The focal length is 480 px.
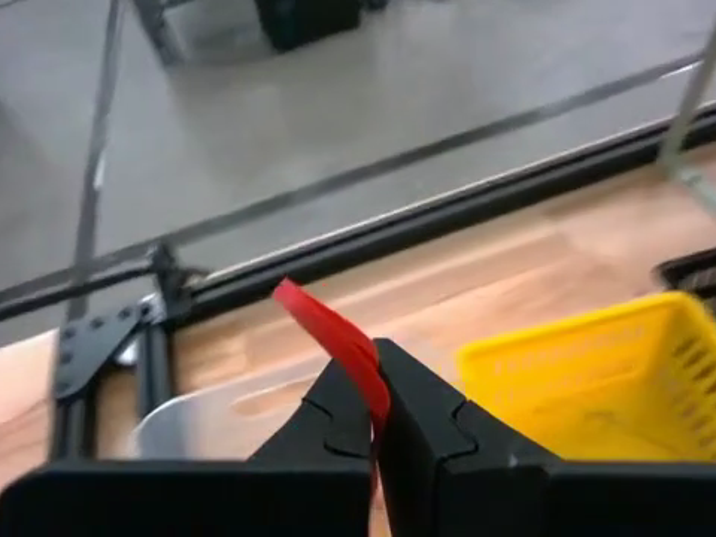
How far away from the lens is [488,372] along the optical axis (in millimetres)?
233

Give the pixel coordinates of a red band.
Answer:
(337,342)

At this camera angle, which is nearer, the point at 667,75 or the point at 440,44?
the point at 667,75

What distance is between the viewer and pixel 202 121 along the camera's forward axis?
84.16 inches

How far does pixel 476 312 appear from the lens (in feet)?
1.009

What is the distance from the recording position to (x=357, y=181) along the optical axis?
1.724 m

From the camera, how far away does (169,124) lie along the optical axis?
7.112 feet

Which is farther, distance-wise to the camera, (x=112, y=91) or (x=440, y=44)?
(x=112, y=91)

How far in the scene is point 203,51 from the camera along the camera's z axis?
2612mm

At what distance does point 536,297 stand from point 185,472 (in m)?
0.302

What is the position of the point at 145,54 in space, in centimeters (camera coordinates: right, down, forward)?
(-123.4, -124.1, 272.0)

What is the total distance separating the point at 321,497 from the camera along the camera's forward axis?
0.114 ft

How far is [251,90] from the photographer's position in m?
2.256

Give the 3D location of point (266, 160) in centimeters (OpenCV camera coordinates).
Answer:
(-36.2, -42.4, 188.1)

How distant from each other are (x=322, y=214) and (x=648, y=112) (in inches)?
46.64

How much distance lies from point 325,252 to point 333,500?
0.302 m

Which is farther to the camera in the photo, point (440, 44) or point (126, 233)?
point (440, 44)

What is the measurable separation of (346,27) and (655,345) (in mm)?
2655
